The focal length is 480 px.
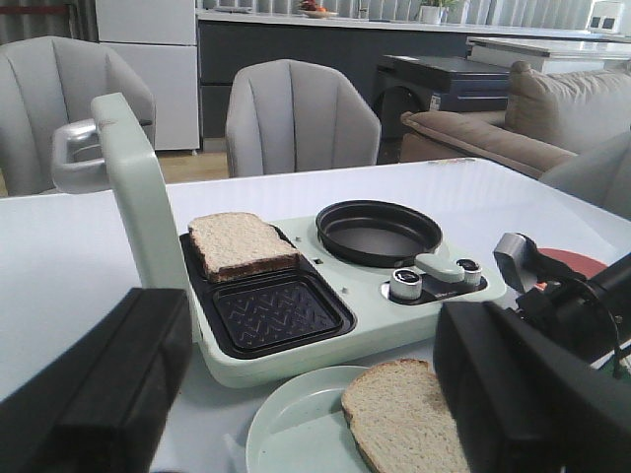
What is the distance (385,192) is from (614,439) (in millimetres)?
903

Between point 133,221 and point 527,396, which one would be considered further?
point 133,221

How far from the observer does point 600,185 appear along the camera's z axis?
1037 mm

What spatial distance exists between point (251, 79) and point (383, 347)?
1101 mm

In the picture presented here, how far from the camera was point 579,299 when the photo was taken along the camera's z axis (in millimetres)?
404

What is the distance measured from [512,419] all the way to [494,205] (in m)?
0.918

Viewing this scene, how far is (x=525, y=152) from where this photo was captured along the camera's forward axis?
1551mm

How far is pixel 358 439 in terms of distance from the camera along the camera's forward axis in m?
0.395

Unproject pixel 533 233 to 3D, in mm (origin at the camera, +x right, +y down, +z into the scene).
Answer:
(373, 32, 833)

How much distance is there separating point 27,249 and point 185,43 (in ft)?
9.048

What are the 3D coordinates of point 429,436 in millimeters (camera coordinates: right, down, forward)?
(92, 180, 395)

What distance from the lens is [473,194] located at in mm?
981

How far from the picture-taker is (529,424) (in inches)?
2.99

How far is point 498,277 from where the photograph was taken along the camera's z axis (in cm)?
57.5

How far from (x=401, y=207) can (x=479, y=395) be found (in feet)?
2.037

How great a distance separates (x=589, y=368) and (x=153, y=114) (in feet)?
5.621

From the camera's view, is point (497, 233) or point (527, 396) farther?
point (497, 233)

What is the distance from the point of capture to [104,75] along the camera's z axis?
1606 mm

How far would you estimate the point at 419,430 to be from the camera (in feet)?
1.311

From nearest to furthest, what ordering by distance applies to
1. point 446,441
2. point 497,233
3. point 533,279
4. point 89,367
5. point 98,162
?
point 89,367 → point 98,162 → point 446,441 → point 533,279 → point 497,233

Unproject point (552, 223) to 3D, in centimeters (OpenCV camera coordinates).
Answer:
(42.6, 1.6, 87.7)

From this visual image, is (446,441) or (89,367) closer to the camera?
(89,367)

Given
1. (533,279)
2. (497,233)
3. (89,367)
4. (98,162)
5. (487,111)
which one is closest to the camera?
(89,367)
